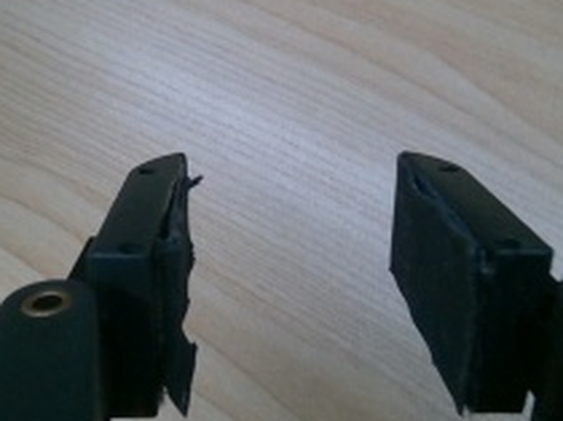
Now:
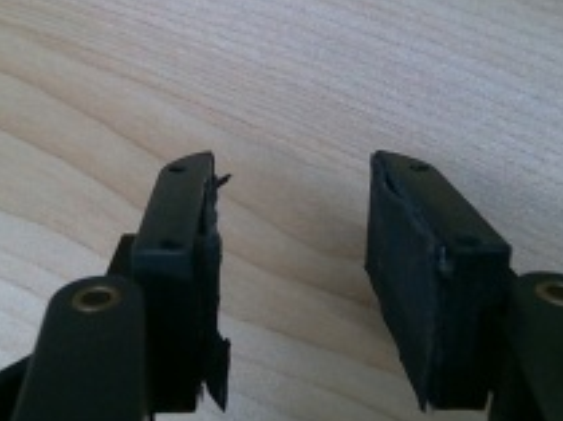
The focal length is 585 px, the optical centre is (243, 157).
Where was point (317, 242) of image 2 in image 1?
[307, 415]
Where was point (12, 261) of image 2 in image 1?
hidden
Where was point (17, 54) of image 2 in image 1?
[57, 201]
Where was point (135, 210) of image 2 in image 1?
hidden
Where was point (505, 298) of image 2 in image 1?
on the gripper
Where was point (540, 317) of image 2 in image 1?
on the gripper
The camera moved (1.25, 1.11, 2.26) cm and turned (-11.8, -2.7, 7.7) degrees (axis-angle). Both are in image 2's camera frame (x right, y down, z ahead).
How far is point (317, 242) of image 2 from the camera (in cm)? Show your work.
Same point in image 1: (307, 415)
Lens distortion: small
Corrected for the turn = (307, 415) rotated by (11.8, 2.7, -7.7) degrees = (354, 271)
Shift in x = 354 - 317 = 37 px
Pixels from centre = 354 - 243 = 111 px
Depth = (focal length * move right - pixels from centre * move ahead) / shift = (585 * 1.25 - 111 * 2.26) / 37 = (731.25 - 250.86) / 37 = 480.39 / 37 = 13.0 cm
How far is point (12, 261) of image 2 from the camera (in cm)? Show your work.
Same point in image 1: hidden, so can't triangulate
Depth: about 14.0 cm
